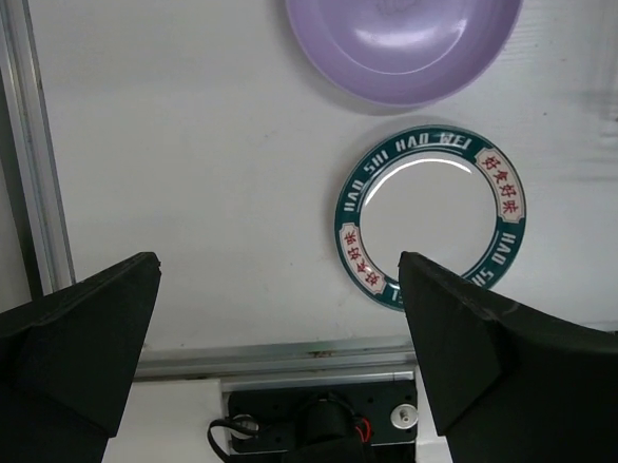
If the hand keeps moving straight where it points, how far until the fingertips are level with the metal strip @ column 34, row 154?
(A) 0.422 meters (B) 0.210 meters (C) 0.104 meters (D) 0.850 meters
(B) 0.210 meters
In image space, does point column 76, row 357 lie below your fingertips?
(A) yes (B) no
(A) yes
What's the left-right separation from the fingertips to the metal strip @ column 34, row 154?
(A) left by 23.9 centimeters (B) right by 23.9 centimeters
(A) left by 23.9 centimeters
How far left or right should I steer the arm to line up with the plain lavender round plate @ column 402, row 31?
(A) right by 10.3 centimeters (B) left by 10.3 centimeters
(A) right by 10.3 centimeters
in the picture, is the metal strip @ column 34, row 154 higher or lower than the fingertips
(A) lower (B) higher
(B) higher
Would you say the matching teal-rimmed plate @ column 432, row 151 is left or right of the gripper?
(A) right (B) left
(A) right
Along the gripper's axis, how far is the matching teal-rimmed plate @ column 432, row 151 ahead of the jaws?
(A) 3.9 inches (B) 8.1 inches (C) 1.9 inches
(B) 8.1 inches
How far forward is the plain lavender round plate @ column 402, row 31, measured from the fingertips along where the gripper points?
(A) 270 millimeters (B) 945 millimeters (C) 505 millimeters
(A) 270 millimeters
